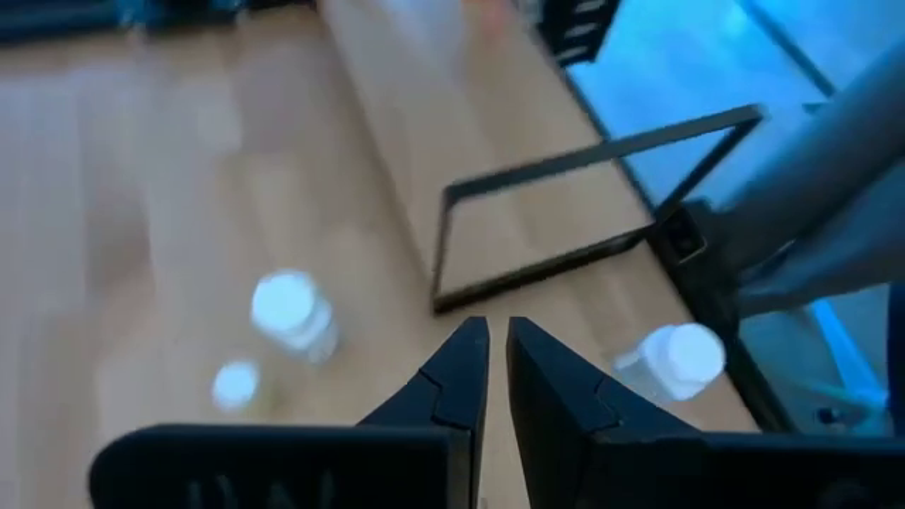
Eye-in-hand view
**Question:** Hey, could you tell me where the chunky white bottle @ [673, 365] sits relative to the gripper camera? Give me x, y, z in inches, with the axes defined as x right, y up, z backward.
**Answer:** (5.7, -2.8, -12.0)

